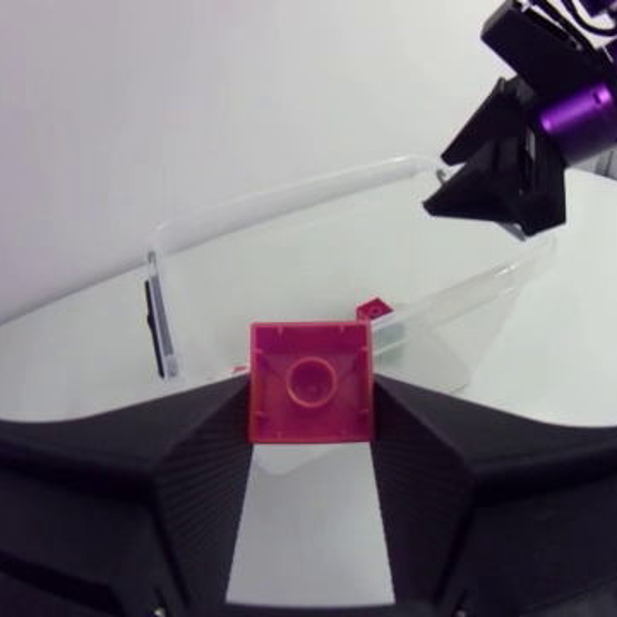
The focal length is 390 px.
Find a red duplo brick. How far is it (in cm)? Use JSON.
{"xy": [314, 381], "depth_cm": 9.8}
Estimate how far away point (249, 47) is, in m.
0.473
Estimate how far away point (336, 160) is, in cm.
65.3
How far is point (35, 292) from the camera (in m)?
0.510
